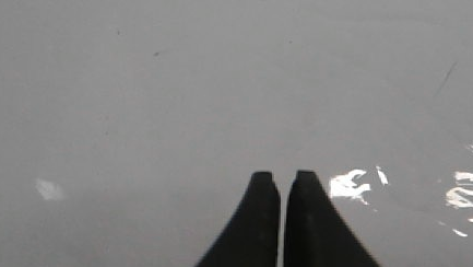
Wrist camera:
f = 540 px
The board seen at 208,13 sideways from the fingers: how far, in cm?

2.8 centimetres to the left

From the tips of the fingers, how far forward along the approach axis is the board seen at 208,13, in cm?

roughly 10.5 centimetres

